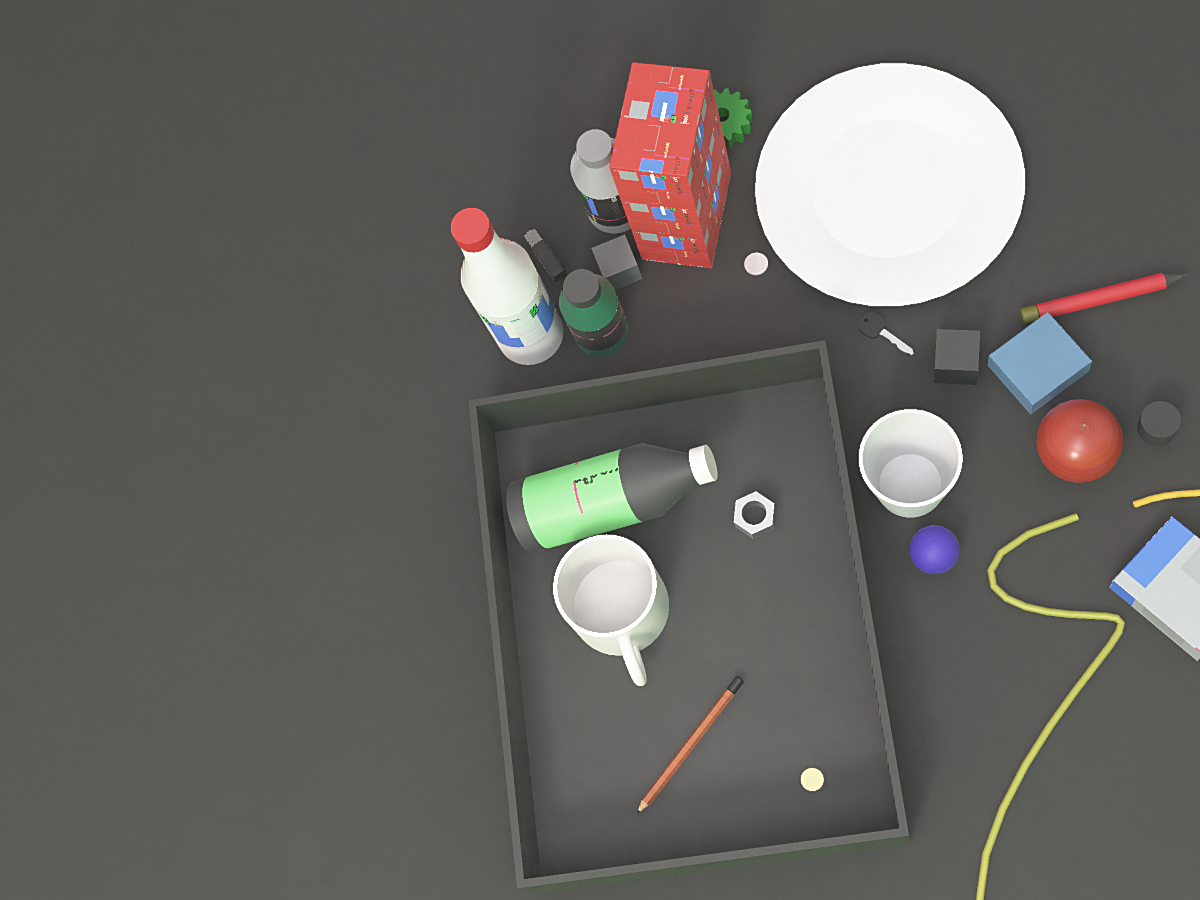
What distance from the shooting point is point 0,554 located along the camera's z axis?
5.249ft

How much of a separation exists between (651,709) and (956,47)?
2.133ft

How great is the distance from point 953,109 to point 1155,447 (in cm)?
34.7

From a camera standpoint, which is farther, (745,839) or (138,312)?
(138,312)

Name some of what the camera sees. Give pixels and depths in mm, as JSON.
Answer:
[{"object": "cap", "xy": [1158, 423], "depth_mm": 1439}, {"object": "marker", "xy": [1099, 296], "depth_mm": 1489}]

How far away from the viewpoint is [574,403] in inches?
59.35

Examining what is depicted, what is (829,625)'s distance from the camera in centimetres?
145.5

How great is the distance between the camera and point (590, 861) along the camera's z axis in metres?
1.431

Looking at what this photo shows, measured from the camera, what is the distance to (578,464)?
1.464m

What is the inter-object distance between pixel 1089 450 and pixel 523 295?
467 millimetres

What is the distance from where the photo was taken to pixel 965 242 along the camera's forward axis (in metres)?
1.526

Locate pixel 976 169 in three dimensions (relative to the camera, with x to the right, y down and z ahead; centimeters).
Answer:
(32.7, -24.4, 154.7)

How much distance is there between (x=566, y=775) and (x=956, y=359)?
1.539 ft

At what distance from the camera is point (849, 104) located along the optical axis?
1.582 meters

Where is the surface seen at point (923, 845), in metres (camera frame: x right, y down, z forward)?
(0.254, 0.310, 1.395)

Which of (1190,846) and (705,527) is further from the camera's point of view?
(705,527)

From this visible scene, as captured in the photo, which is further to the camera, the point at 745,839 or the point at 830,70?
the point at 830,70

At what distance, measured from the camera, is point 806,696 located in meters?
1.441
